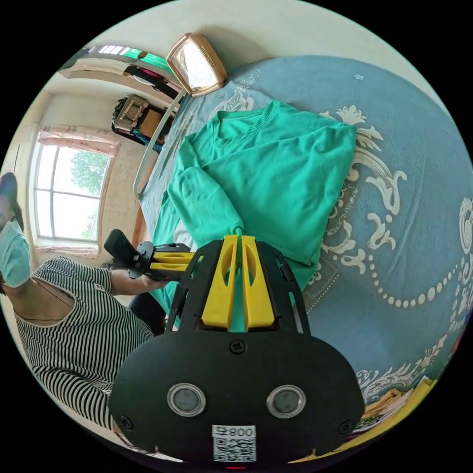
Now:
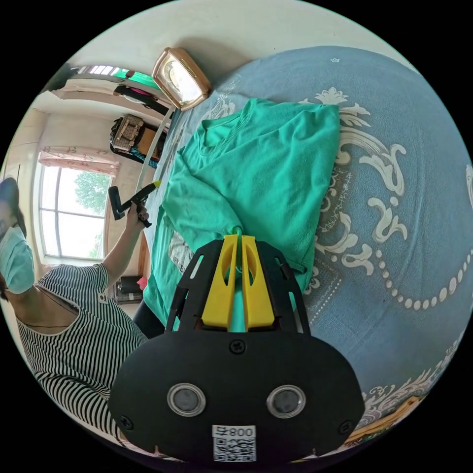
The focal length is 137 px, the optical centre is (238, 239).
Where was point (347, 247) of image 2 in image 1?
[346, 249]
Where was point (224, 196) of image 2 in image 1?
[241, 191]
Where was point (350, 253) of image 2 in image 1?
[348, 255]
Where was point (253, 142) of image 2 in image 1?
[273, 144]
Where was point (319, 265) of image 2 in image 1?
[322, 261]
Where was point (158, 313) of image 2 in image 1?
[158, 298]
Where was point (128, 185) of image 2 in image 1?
[127, 166]
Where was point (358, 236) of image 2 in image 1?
[356, 242]
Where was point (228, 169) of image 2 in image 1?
[246, 166]
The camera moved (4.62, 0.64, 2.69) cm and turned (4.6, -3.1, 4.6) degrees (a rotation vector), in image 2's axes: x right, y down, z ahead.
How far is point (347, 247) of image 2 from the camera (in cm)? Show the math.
Same point in image 1: (346, 249)
Lens distortion: too large to triangulate
Depth ≈ 14.7 cm
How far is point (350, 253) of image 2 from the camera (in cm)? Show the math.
Same point in image 1: (348, 255)
Lens distortion: too large to triangulate
Depth ≈ 14.3 cm
